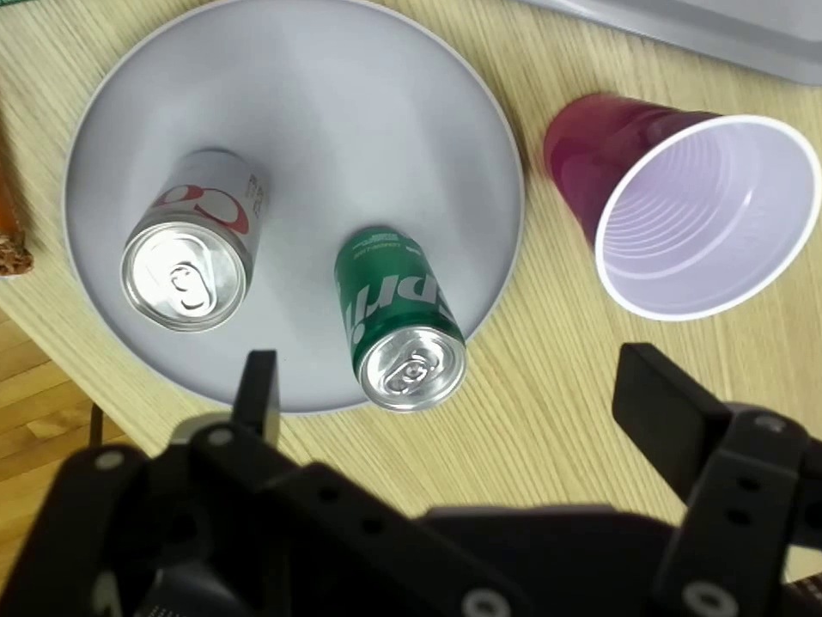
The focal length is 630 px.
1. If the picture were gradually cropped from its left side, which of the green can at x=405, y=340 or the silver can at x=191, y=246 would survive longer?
the green can
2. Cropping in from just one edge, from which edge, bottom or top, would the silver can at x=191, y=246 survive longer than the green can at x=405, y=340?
bottom
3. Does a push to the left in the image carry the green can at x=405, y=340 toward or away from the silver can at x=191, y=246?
toward
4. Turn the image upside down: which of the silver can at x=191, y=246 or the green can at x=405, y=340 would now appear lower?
the silver can
